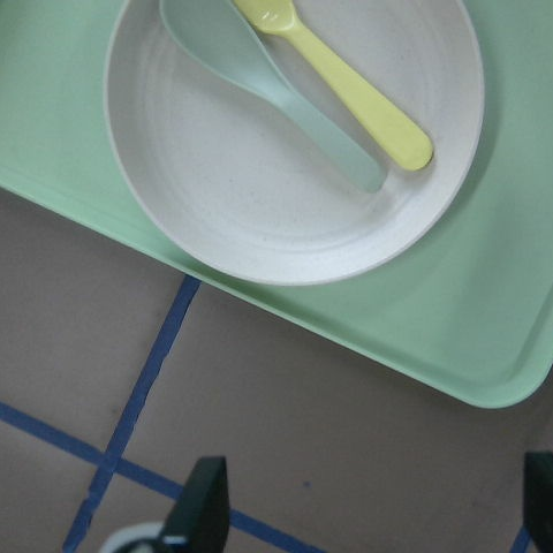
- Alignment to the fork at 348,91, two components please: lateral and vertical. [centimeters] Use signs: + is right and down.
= +0, -15
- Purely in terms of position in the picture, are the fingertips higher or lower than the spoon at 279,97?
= lower
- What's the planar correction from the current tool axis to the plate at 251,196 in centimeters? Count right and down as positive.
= -6, -9
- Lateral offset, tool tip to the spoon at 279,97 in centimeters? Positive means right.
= -4
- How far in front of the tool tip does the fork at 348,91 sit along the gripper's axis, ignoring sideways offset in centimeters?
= 15
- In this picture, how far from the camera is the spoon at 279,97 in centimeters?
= 30
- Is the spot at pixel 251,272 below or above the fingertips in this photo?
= above
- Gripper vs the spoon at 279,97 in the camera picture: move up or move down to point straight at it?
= up
